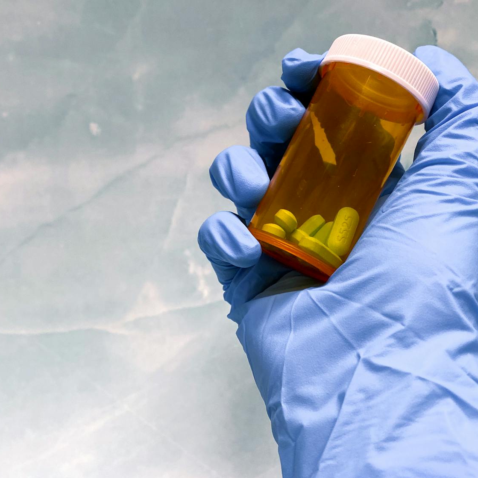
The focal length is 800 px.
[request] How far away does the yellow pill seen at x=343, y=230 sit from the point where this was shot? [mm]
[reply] Roughly 290 mm
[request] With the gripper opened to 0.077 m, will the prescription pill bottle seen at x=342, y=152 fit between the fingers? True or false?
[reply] True
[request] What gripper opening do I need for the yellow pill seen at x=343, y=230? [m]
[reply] Roughly 0.008 m
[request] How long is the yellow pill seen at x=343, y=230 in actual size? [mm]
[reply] Roughly 18 mm
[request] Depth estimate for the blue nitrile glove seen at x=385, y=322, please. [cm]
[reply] Roughly 28.3 cm
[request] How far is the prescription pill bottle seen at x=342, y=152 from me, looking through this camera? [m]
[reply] Roughly 0.291 m
